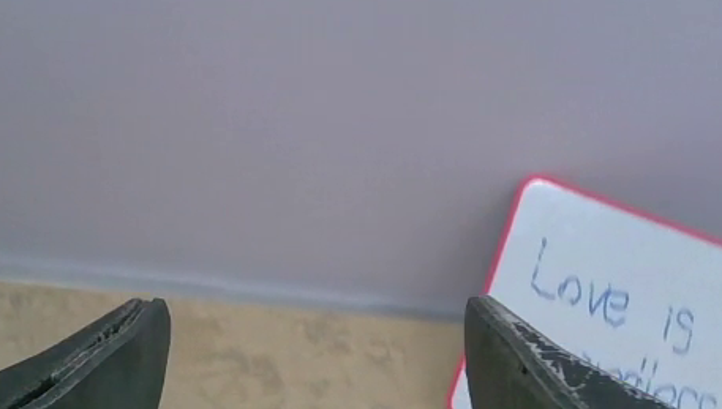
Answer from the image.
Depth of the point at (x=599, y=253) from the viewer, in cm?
78.9

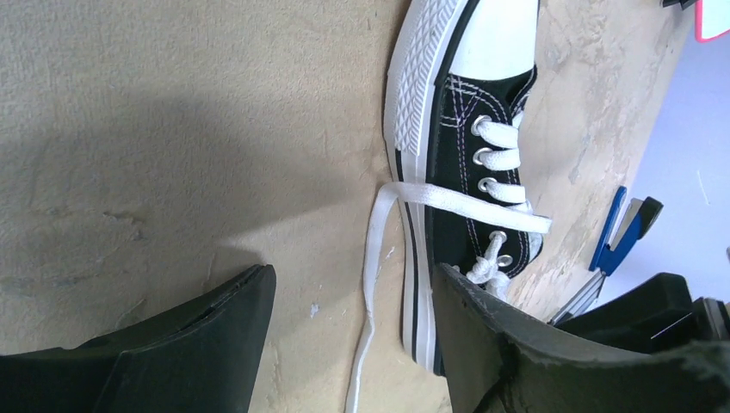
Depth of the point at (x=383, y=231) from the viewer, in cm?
19.6

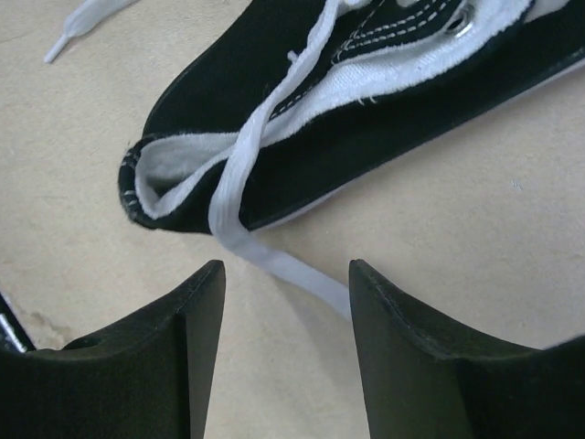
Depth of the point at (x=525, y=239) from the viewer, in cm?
14.4

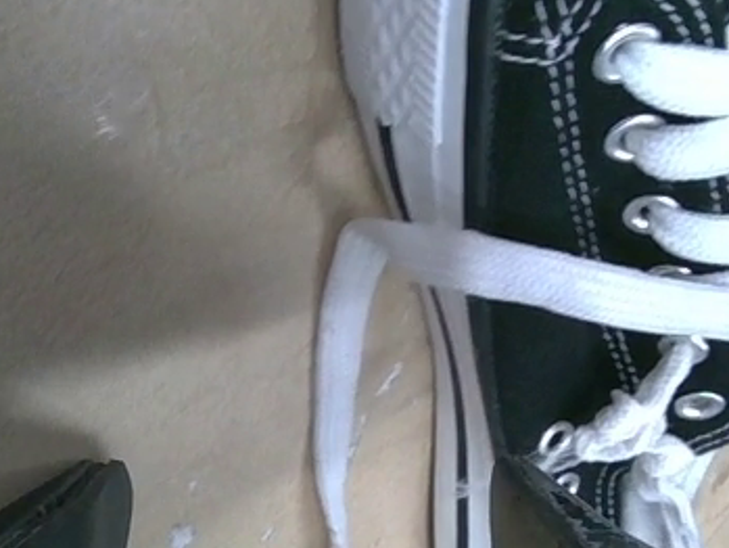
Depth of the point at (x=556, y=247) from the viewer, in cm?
15.2

